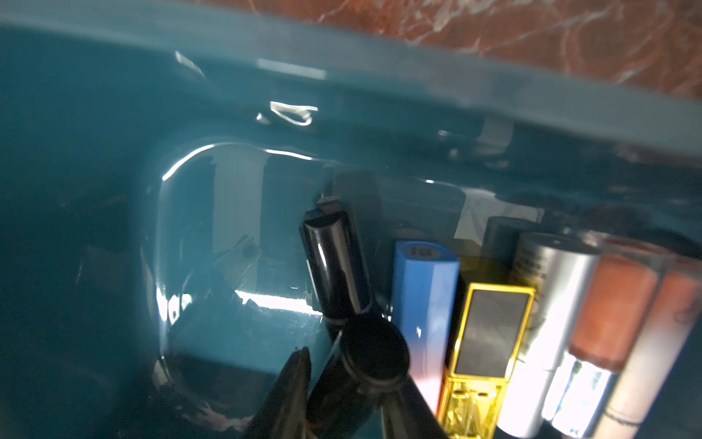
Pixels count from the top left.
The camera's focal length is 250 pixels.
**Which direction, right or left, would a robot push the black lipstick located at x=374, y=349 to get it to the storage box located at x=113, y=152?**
left

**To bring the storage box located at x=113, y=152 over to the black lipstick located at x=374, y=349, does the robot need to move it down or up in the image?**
down

